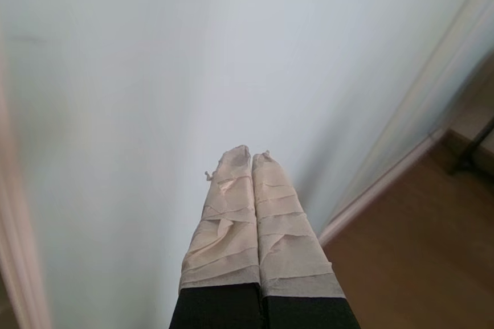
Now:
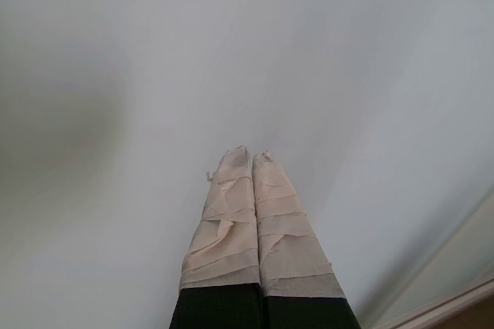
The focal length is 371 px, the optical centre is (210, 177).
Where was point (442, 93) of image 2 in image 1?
[296, 0]
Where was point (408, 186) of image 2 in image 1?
[286, 112]
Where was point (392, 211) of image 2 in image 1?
[276, 141]
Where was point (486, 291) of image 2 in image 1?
[387, 182]
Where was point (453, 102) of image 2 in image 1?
[313, 10]
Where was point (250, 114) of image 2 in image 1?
[28, 74]
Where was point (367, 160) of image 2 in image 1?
[229, 95]
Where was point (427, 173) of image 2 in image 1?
[304, 93]
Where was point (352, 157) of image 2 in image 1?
[208, 97]
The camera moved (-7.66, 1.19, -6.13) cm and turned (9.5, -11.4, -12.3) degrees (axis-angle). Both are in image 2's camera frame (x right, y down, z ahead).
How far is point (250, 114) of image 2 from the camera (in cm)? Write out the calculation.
Match in image 1: (28, 74)
Lens distortion: small
With the camera's turn undone = (28, 74) rotated by (-9.5, 11.4, 12.3) degrees = (133, 117)
Shift in x = 133 - 250 = -117 px
Pixels from centre = 133 - 210 = -77 px
Depth = (focal length * move right - pixels from centre * move ahead) / shift = (371 * (-7.66) - (-77) * (-6.13)) / (-117) = (-2841.86 - 472.01) / (-117) = -3313.87 / (-117) = 28.3 cm
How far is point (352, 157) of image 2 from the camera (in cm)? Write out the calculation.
Match in image 1: (208, 97)
Lens distortion: small
With the camera's turn undone = (208, 97) rotated by (-9.5, 11.4, 12.3) degrees = (292, 168)
Shift in x = 292 - 352 = -60 px
Pixels from centre = 292 - 210 = 82 px
Depth = (focal length * move right - pixels from centre * move ahead) / shift = (371 * (-7.66) - 82 * (-6.13)) / (-60) = (-2841.86 - (-502.66)) / (-60) = -2339.2 / (-60) = 39.0 cm
